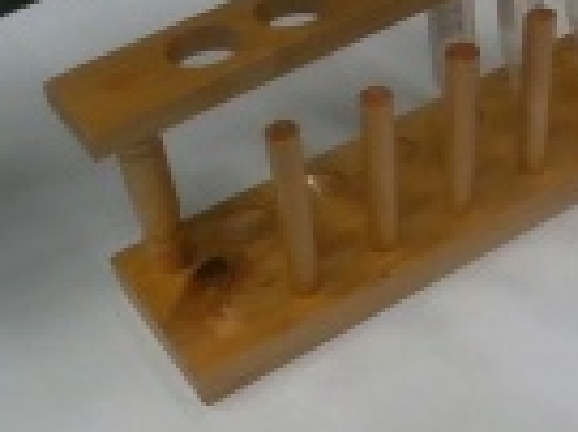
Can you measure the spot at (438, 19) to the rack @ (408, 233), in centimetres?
7.2 centimetres

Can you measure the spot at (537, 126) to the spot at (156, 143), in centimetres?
12.4 centimetres

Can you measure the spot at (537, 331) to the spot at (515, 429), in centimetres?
3.9 centimetres

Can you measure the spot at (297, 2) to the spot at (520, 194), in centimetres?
9.6 centimetres

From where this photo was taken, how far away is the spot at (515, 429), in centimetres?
25.9 centimetres

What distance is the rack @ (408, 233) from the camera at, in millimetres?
305 millimetres

